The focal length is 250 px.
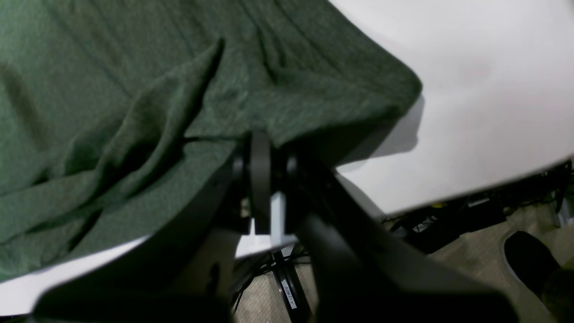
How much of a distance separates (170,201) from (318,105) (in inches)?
3.83

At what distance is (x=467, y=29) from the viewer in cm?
10.0

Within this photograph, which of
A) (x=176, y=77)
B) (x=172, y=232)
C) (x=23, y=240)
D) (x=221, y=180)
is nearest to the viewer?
(x=172, y=232)

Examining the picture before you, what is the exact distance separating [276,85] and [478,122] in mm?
87

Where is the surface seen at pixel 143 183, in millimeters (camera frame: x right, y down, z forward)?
(-83, 13, 141)

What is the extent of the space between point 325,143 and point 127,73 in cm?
12.7

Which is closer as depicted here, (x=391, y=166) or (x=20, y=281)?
(x=391, y=166)

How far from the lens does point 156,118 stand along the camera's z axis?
134 millimetres

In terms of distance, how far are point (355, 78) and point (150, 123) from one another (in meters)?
0.11

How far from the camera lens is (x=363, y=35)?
11.1 centimetres

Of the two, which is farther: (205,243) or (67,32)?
(67,32)

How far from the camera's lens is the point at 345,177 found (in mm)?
114

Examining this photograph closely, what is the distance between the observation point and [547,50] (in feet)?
0.30

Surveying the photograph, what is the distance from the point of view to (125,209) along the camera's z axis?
0.490 feet

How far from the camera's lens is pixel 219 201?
0.07m

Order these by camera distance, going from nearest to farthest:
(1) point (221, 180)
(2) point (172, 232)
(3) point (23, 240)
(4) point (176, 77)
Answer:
(2) point (172, 232)
(1) point (221, 180)
(4) point (176, 77)
(3) point (23, 240)

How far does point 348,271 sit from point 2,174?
0.26 m

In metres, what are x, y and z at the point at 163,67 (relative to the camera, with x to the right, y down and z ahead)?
(-0.070, -0.053, 0.138)

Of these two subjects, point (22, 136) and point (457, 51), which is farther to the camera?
point (22, 136)

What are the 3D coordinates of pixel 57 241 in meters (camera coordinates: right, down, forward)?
(-0.156, 0.054, 0.165)

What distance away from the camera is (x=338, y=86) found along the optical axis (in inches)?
4.17

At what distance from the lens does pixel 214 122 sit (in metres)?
0.12

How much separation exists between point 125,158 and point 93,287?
0.366 ft
